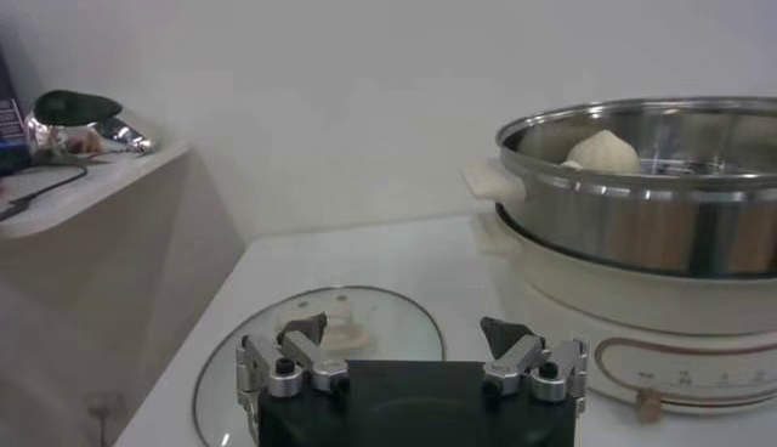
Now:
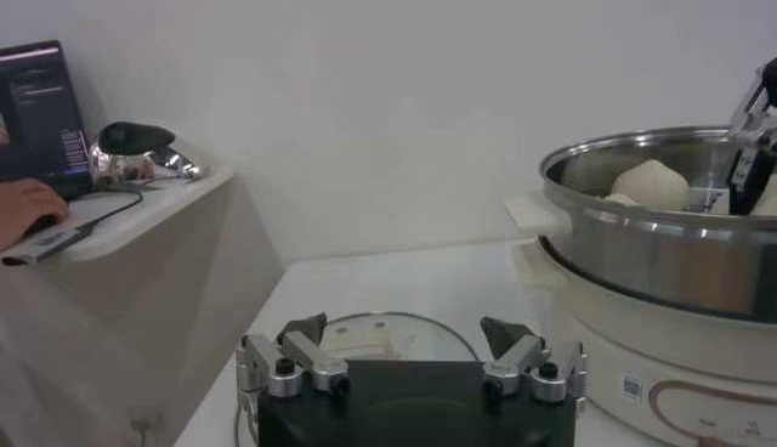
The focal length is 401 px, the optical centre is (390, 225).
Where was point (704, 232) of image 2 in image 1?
[648, 194]
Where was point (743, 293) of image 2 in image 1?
[680, 251]
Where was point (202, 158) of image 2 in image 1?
[153, 131]
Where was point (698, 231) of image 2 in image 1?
[642, 193]
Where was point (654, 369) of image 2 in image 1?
[600, 328]
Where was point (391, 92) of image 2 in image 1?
[352, 63]
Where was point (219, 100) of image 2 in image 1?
[169, 68]
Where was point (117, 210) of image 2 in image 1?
[58, 184]
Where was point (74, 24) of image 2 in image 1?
out of view
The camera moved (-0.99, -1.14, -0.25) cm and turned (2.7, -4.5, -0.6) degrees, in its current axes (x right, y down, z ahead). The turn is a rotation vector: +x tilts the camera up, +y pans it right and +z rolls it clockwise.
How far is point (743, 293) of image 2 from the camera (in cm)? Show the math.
In image 1: (680, 251)
Lens distortion: small
Corrected for the turn = (680, 251) rotated by (-2.7, 4.5, 0.6) degrees = (732, 276)
Disparity in y = 276 − 293 = -17 px
Pixels from centre = 276 − 225 = 51 px
Depth = (focal length × move down − pixels from centre × move ahead) / disparity = (401 × (-1.14) − 51 × (-0.25)) / (-17) = (-457.14 − (-12.75)) / (-17) = -444.39 / (-17) = 26.1 cm
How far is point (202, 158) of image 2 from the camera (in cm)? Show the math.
In image 1: (153, 131)
Lens distortion: small
Corrected for the turn = (153, 131) rotated by (-2.7, 4.5, 0.6) degrees = (197, 152)
Disparity in y = 152 − 158 = -6 px, too small to triangulate
Depth by eye ≈ 74.6 cm
